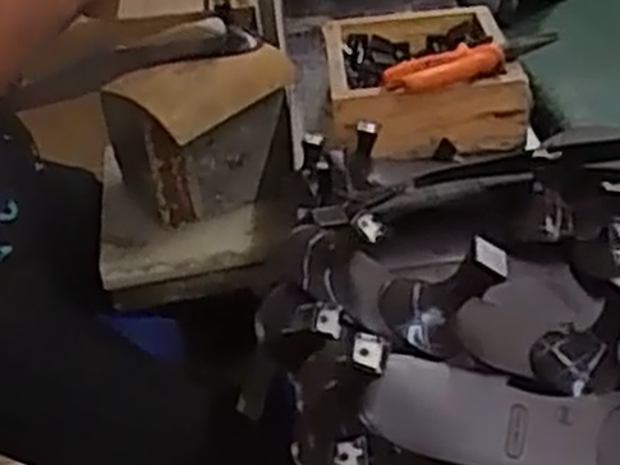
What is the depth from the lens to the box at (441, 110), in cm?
82.4
